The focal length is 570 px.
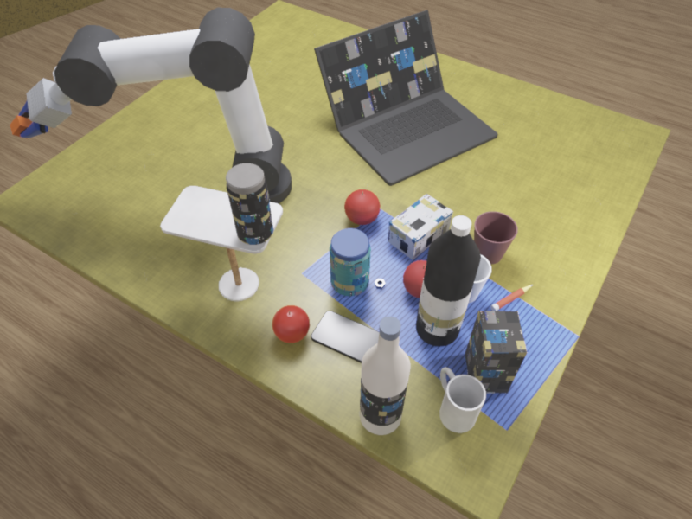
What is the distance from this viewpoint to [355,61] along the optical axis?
1.48 metres

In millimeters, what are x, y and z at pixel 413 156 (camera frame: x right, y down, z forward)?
(170, -260, 1449)

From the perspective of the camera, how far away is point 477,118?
154.7 cm

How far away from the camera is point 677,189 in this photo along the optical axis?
2531 millimetres

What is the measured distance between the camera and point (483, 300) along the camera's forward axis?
3.896ft

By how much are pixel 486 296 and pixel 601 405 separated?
98.4 centimetres

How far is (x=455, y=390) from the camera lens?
1.02 m

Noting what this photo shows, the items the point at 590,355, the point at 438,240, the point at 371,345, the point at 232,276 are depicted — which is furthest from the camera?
the point at 590,355

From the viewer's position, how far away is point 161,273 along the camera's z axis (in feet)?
4.04

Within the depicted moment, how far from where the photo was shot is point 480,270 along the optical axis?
1.17 m

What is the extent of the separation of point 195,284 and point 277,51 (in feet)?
2.95

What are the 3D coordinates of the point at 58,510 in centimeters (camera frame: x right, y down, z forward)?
(-85.1, 74.3, 169.3)

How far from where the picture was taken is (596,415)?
73.83 inches

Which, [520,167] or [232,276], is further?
[520,167]

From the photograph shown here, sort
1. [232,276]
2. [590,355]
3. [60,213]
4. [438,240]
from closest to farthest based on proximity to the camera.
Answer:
[438,240] → [232,276] → [60,213] → [590,355]

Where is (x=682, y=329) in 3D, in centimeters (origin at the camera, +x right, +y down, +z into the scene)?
(122.1, 25.6, 207.9)

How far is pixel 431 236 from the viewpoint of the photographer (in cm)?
125.2

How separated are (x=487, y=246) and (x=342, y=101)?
0.58m

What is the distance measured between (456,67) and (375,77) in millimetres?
335

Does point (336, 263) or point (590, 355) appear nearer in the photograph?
point (336, 263)

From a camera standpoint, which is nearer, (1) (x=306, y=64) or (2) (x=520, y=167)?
(2) (x=520, y=167)

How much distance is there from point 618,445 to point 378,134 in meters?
1.24

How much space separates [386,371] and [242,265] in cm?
51.1
